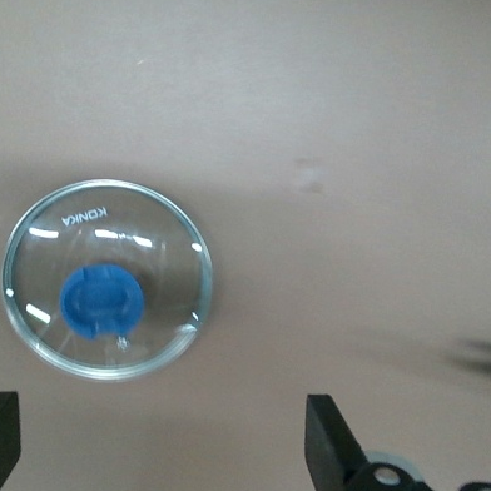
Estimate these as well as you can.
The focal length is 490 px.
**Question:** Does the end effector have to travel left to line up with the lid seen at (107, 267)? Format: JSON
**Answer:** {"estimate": true}

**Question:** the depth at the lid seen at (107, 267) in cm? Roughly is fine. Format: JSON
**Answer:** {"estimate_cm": 40}

